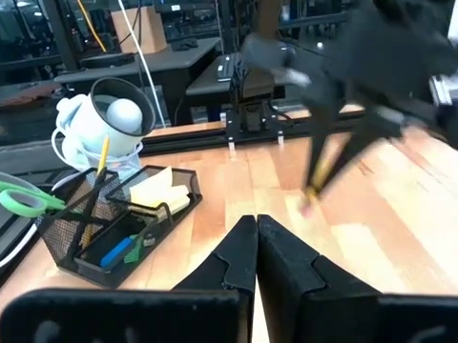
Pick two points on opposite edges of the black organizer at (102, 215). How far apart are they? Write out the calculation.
Real span ≈ 14.2 cm
Edge pixels: (80, 175), (155, 246)
Span in pixels = √((155 − 80)² + (246 − 175)²) = 103 px
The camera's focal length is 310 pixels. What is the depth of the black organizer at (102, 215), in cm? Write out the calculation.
Depth = focal length × real span ÷ span in pixels = 310 × 14.2 ÷ 103 = 42.7 cm
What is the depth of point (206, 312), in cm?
3.4
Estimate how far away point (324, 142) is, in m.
0.23
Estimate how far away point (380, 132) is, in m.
0.21
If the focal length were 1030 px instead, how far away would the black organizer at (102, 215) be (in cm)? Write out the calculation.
Depth = focal length × real span ÷ span in pixels = 1030 × 14.2 ÷ 103 = 142.0 cm
